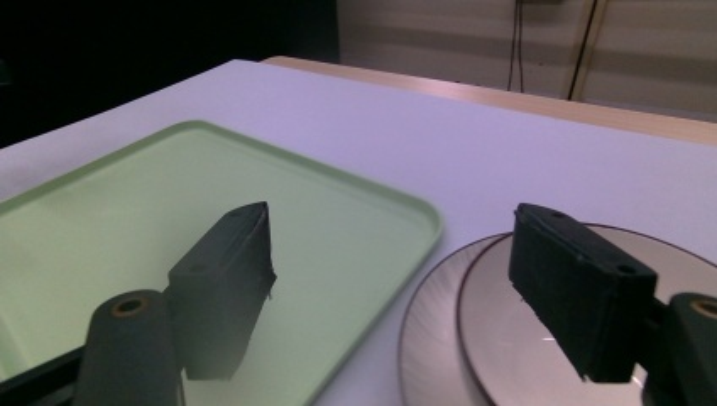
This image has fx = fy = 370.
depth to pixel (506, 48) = 143.1 cm
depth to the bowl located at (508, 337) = 19.8 cm
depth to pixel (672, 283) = 20.3 cm
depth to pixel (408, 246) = 27.3 cm
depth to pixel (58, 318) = 25.1 cm
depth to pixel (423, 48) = 164.1 cm
